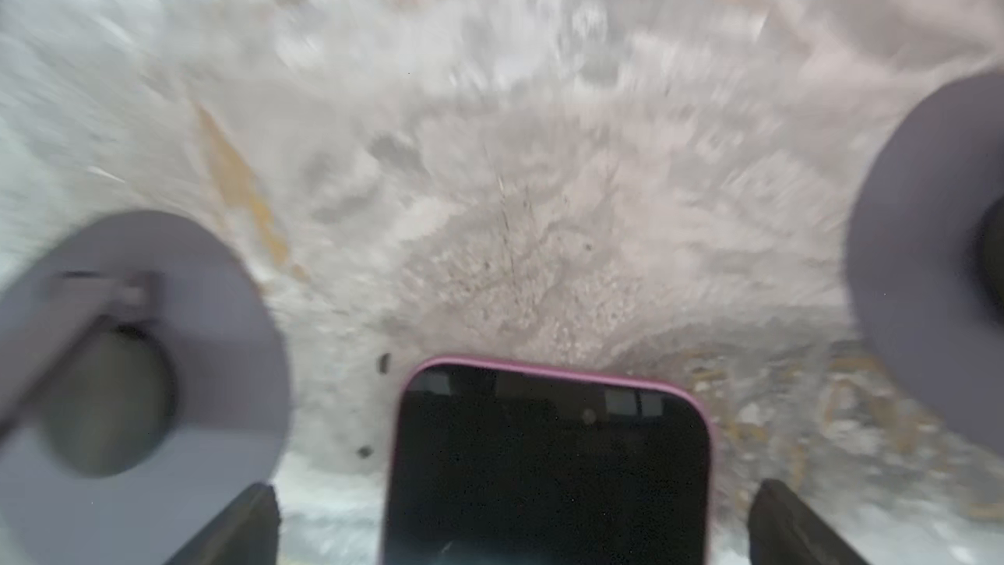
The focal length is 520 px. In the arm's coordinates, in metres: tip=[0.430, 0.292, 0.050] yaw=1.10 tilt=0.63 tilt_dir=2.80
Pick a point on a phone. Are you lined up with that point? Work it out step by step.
Phone: pixel (541, 524)
Spot straight below the gripper: (516, 466)
Offset right in the picture ≈ 0.006 m
Offset up in the picture ≈ -0.012 m
Picture right, in the arm's axes = (cos(yaw), sin(yaw)) = (cos(1.10), sin(1.10)) = (0.454, 0.891)
Picture up, in the arm's axes = (-sin(yaw), cos(yaw)) = (-0.891, 0.454)
Move = offset right * picture right + offset up * picture up = 0.006 * (0.454, 0.891) + (-0.012) * (-0.891, 0.454) = (0.013, 0.000) m
Target = tip + move = (0.430, 0.292) + (0.013, 0.000) = (0.443, 0.292) m
Length of the move = sqrt(0.013^2 + 0.000^2) = 0.013 m
Lined up (within 0.02 m)? 0.013 < 0.02, so yes
